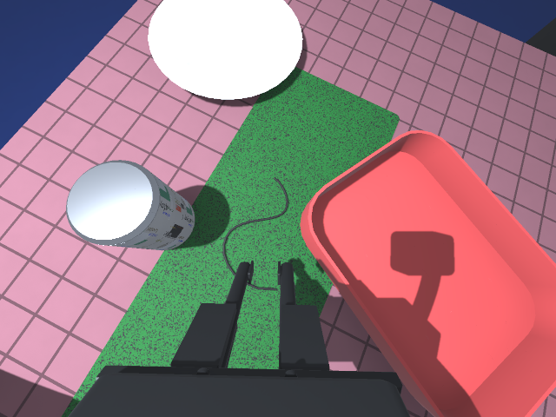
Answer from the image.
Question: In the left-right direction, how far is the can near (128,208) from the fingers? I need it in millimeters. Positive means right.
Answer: -113

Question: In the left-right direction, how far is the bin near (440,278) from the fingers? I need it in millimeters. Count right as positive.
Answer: 224

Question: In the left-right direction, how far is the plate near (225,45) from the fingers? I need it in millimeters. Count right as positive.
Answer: -80

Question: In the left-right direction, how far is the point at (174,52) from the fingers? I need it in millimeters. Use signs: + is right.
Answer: -153

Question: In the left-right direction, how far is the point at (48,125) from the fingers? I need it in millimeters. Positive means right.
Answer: -315

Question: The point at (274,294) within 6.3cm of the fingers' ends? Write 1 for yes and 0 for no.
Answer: 0

